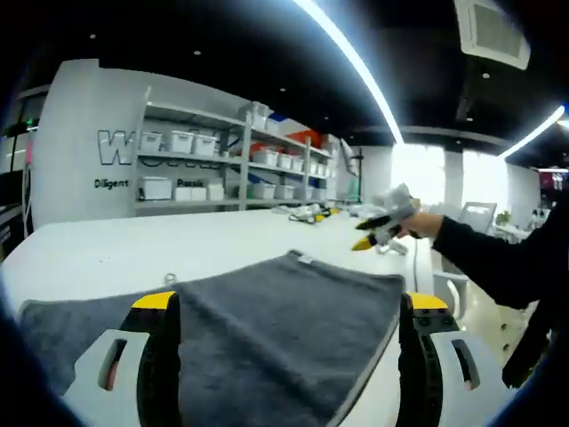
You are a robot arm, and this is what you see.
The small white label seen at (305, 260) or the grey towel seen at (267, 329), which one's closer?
the grey towel
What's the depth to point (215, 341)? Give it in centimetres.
18 cm
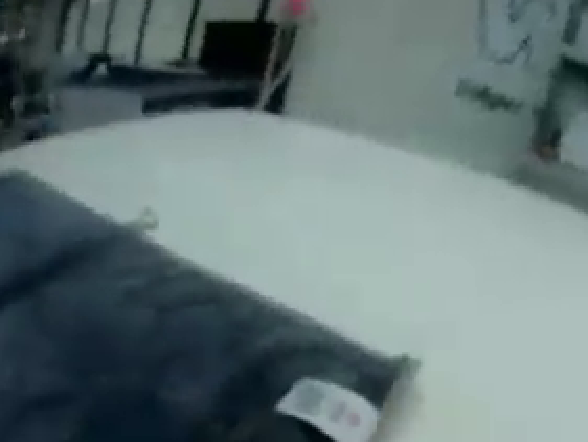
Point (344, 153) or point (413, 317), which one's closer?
point (413, 317)
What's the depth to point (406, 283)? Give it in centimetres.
40 cm
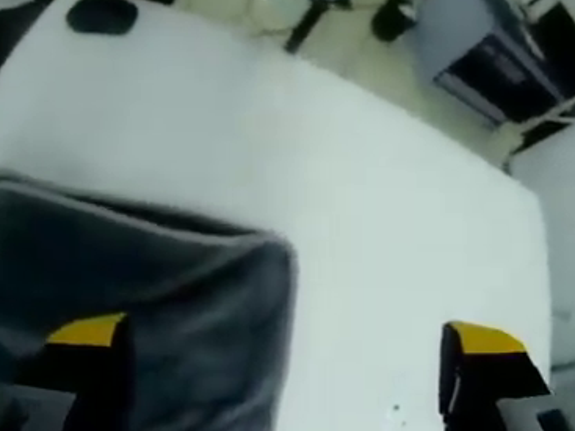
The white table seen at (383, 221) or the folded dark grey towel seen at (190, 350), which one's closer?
the folded dark grey towel
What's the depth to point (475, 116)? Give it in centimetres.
212 cm
